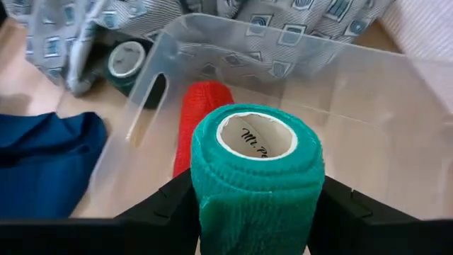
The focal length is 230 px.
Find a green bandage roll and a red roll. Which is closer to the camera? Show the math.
Green bandage roll: pixel (256, 163), depth ≈ 6.6 cm
Red roll: pixel (202, 106), depth ≈ 17.0 cm
Comparison: 6.6 < 17.0
Answer: green bandage roll
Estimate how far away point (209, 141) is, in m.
0.07
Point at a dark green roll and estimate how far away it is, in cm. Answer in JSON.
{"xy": [127, 60], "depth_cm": 18.5}
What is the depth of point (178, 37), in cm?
18.1
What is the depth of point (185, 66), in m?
0.20
